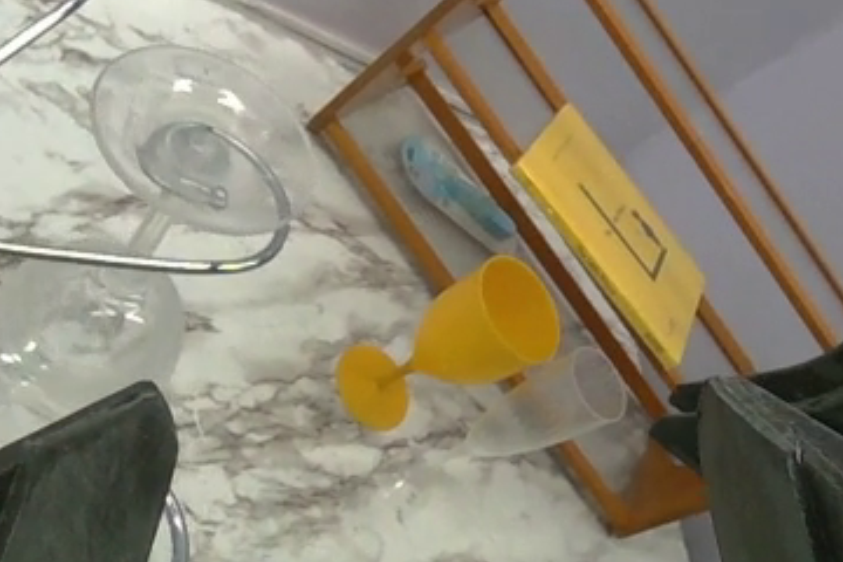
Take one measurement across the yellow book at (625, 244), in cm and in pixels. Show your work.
Physical span ≈ 21.4 cm
Opposite edges: (540, 134), (690, 329)
Span in the image = √((690 − 540)² + (329 − 134)²) = 246 px
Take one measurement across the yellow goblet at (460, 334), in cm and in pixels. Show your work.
Physical span ≈ 18.6 cm
Opposite edges: (337, 388), (552, 295)
Span in the image = √((552 − 337)² + (388 − 295)²) = 234 px
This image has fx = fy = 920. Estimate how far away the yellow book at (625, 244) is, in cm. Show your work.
Depth = focal length × physical span / span in the image = 920 × 21.4 / 246 = 80.0 cm
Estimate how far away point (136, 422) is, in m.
0.132
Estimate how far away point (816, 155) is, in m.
1.025
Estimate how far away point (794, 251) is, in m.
0.985
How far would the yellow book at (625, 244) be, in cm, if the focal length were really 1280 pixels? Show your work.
Depth = focal length × physical span / span in the image = 1280 × 21.4 / 246 = 111.3 cm
